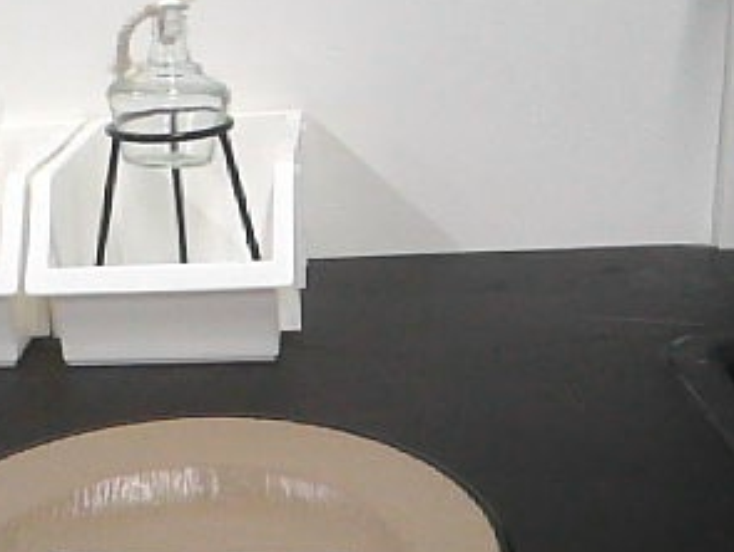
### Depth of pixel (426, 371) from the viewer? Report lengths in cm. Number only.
70

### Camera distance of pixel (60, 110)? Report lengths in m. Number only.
0.89

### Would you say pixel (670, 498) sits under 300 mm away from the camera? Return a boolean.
False

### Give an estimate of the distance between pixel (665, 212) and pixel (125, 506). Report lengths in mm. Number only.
539

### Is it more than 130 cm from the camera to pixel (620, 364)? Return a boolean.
False

